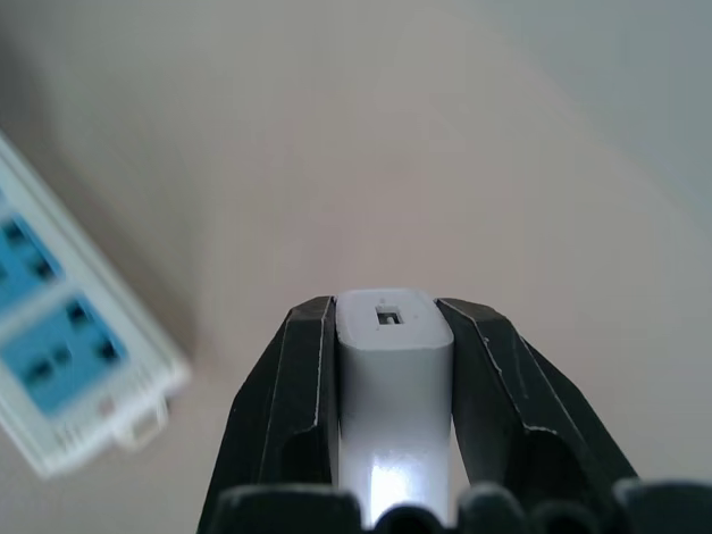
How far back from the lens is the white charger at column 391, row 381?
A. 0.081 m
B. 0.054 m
A
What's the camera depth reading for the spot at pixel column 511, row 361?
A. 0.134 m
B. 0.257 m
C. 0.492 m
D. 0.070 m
D
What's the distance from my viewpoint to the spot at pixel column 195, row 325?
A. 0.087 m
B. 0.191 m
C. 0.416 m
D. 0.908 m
B
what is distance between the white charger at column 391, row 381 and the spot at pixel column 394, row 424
0.009 m
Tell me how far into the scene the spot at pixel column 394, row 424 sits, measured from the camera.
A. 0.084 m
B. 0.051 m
A
